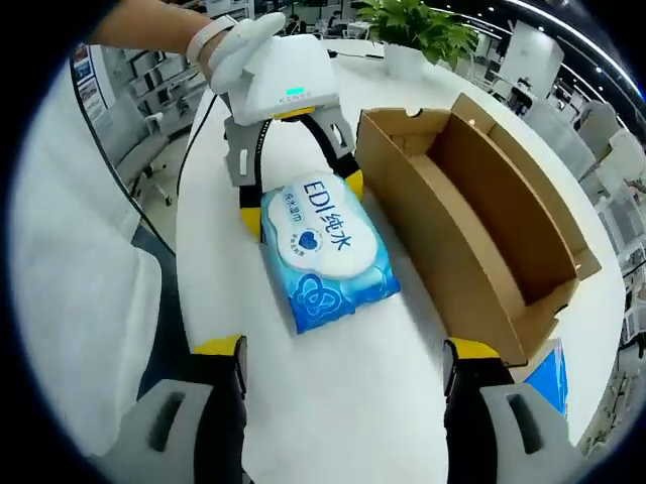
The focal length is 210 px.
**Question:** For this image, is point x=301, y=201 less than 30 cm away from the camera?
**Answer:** Yes.

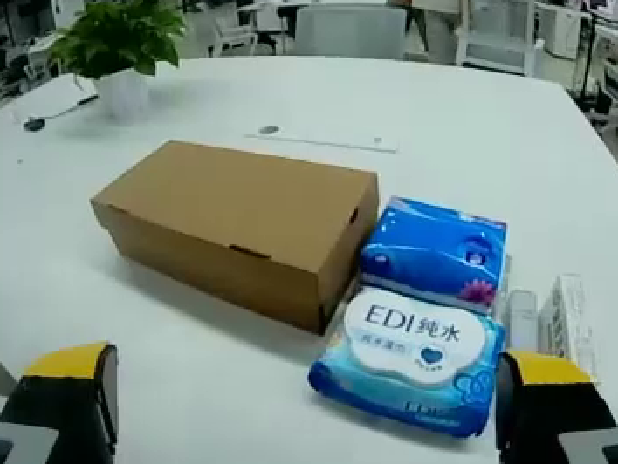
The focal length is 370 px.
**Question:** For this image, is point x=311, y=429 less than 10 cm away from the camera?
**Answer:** No.

